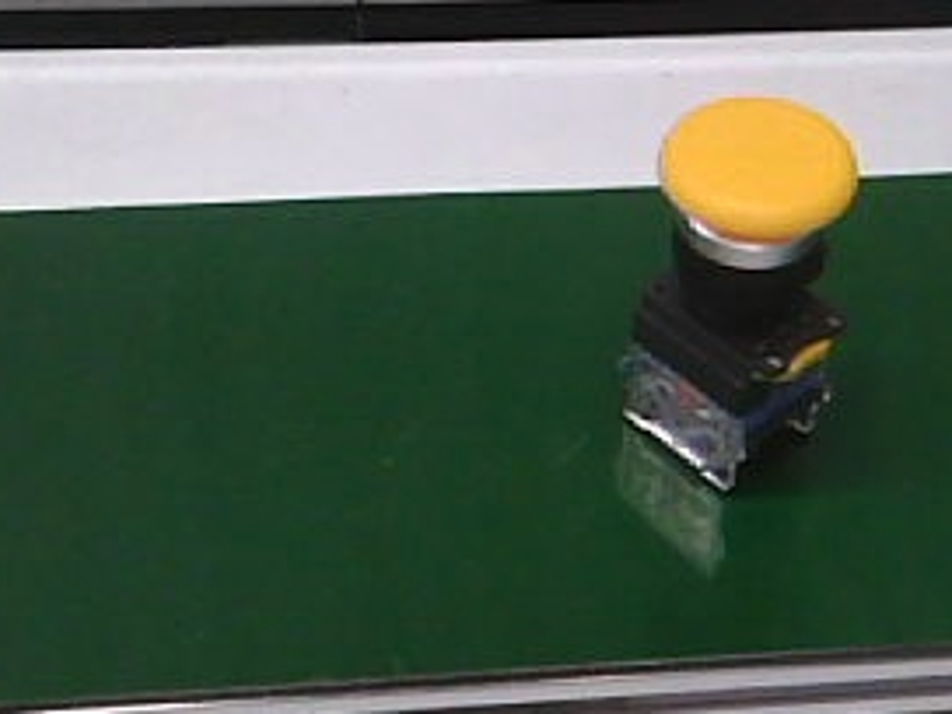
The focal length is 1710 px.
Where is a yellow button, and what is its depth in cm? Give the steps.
Position in the image: (750, 166)
Edges: (663, 169), (855, 169)
Size in the image = 855 - 663 = 192 px
Actual size ≈ 3.6 cm
Depth = focal length × actual size / size in the image = 1710 × 3.6 / 192 = 32.1 cm
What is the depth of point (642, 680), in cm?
34.1
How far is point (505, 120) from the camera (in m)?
0.561
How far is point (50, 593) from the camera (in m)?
0.348
